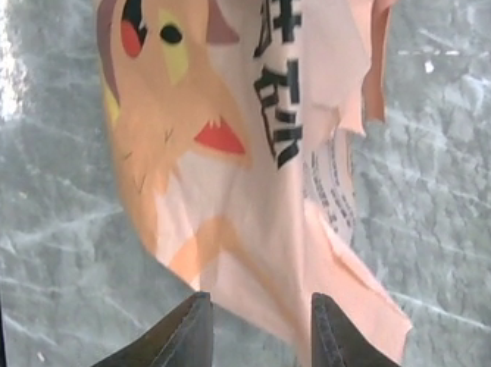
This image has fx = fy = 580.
**Question:** Range to the orange-pink pouch? (in millimeters) Answer in a sentence.
**Answer:** The orange-pink pouch sits about 171 millimeters away.

**Question:** how far left-right is the orange-pink pouch relative to the hand
(in millimeters) Tell me briefly.
**Answer:** About 6 millimeters to the left.

